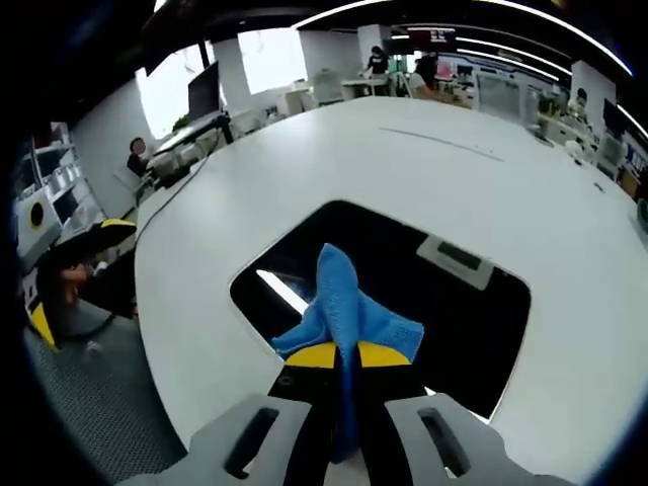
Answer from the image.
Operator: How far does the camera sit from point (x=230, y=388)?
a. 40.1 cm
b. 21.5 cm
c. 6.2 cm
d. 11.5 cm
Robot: d. 11.5 cm
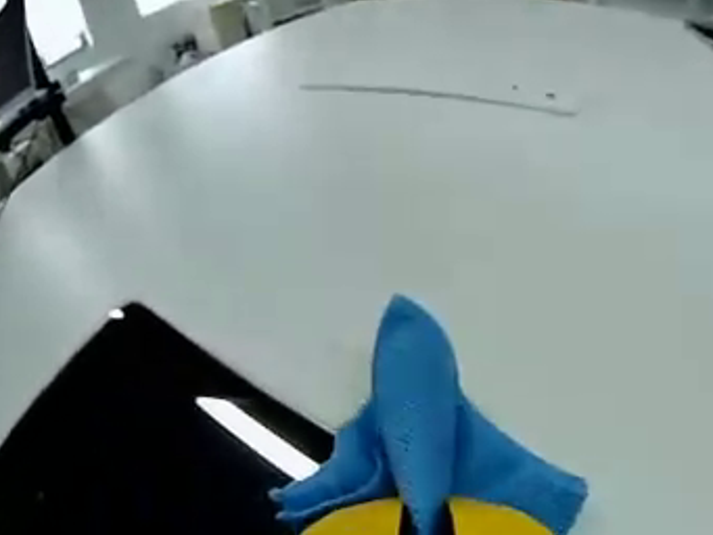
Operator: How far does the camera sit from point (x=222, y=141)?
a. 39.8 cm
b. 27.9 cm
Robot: a. 39.8 cm
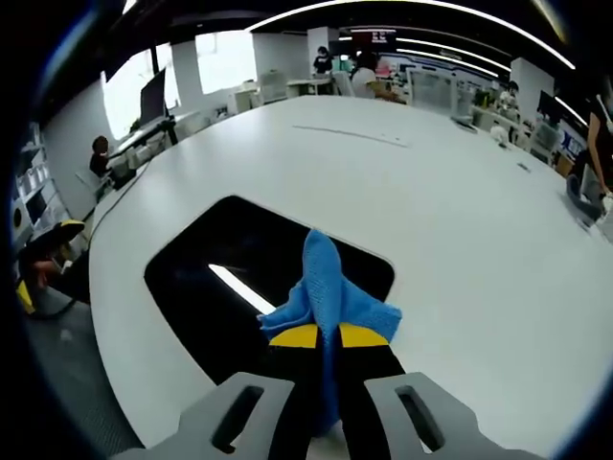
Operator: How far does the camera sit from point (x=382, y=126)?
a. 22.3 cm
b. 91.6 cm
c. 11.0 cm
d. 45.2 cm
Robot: d. 45.2 cm
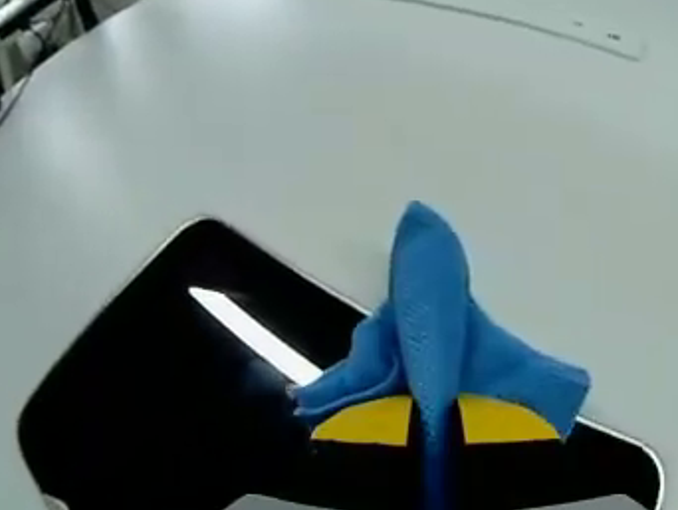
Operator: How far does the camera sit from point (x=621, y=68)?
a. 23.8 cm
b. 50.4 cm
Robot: a. 23.8 cm
